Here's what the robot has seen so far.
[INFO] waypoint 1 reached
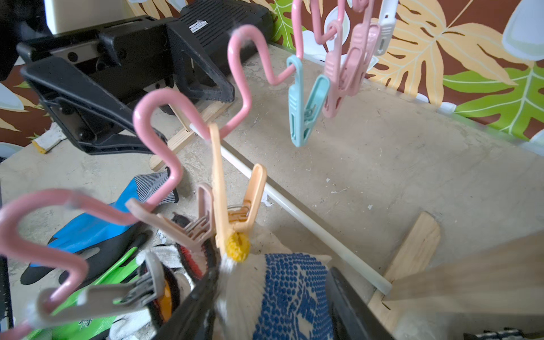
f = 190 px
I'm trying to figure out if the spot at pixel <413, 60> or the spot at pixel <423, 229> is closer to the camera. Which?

The spot at pixel <423, 229>.

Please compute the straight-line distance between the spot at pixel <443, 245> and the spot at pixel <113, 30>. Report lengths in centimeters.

40.9 cm.

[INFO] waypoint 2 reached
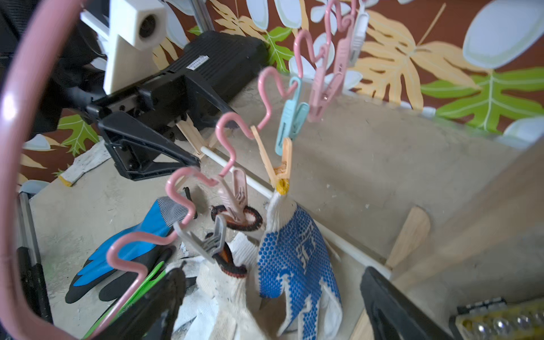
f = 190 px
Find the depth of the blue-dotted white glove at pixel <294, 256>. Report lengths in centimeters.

18.9 cm.

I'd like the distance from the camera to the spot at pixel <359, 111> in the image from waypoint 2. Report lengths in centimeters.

43.5 cm.

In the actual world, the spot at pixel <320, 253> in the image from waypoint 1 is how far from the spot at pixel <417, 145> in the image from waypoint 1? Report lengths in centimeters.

23.8 cm.

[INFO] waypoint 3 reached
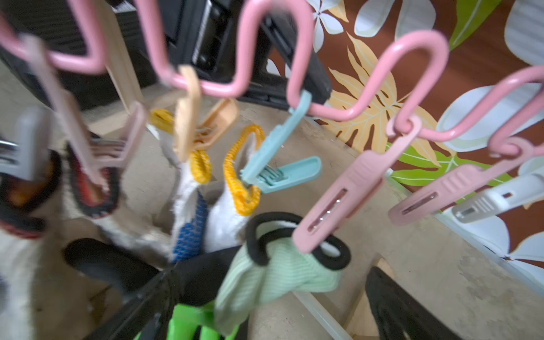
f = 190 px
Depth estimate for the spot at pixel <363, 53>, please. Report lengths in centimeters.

31.8 cm.

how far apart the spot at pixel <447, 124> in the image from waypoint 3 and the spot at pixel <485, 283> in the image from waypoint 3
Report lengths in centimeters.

23.1 cm.

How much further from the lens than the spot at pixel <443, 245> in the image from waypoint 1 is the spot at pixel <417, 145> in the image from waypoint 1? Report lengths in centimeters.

7.5 cm.

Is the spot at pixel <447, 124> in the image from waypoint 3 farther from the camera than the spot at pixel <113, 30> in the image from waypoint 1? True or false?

True.

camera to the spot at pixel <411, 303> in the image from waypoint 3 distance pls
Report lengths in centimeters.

7.0 cm.

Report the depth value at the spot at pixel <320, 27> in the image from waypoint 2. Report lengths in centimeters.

44.7 cm.

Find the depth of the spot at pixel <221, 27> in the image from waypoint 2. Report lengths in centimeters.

67.2 cm.

